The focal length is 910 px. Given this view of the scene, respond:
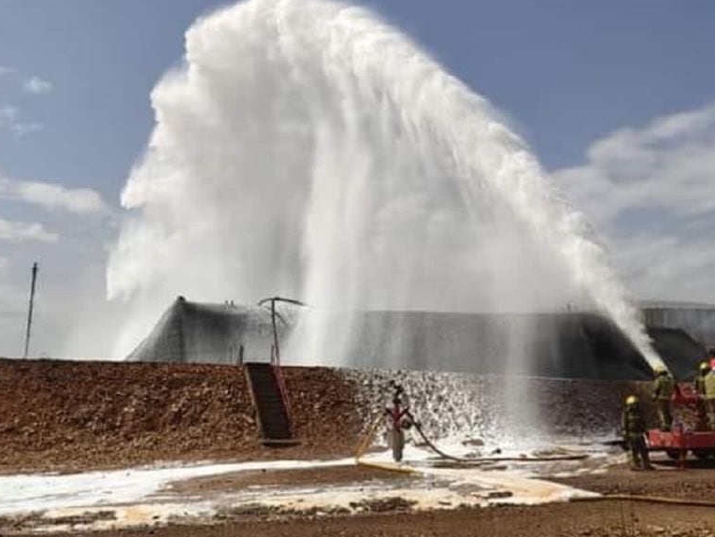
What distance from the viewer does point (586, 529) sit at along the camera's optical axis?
12776 mm

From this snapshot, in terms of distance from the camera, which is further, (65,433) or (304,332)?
(304,332)

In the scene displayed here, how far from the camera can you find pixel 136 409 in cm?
2993

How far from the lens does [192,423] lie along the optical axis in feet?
96.8

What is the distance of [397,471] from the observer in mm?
21673

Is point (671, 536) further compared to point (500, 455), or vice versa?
point (500, 455)

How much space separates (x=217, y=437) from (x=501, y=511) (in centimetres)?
1522

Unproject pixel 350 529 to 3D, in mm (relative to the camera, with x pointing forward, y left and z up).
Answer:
(13244, 101, -3742)

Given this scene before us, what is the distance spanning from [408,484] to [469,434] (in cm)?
1177

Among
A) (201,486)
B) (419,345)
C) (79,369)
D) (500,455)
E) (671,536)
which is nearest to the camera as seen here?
(671,536)

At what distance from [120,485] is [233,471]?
10.7 ft

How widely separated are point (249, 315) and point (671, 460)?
3169 centimetres

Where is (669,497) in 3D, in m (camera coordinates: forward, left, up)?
(16.40, -5.46, -4.00)

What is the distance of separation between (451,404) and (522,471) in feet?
35.5

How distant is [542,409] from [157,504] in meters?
19.1

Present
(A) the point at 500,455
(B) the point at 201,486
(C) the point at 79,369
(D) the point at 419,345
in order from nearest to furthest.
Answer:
(B) the point at 201,486 → (A) the point at 500,455 → (C) the point at 79,369 → (D) the point at 419,345

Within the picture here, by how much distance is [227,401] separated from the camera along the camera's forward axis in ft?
101

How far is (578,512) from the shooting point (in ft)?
48.3

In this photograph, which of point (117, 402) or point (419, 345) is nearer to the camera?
point (117, 402)

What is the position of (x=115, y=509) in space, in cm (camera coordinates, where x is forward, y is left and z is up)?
(1589, 423, -421)

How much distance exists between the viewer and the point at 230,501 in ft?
55.3

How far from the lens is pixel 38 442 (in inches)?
1094

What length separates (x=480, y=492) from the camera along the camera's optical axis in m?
17.6
